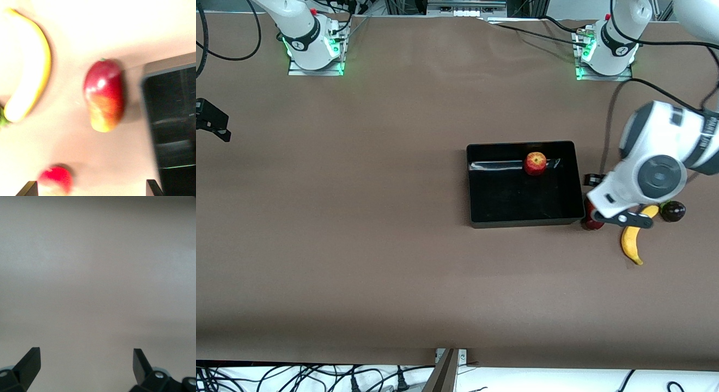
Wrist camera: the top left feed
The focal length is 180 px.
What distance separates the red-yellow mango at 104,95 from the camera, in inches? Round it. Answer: The red-yellow mango at 104,95 sits about 10 in away.
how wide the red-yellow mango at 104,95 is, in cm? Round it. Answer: Roughly 6 cm.
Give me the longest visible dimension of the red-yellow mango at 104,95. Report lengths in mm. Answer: 111 mm.
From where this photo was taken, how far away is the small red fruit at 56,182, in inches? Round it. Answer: Depth: 14 in.
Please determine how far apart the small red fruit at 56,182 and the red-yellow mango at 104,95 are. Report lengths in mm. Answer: 216 mm
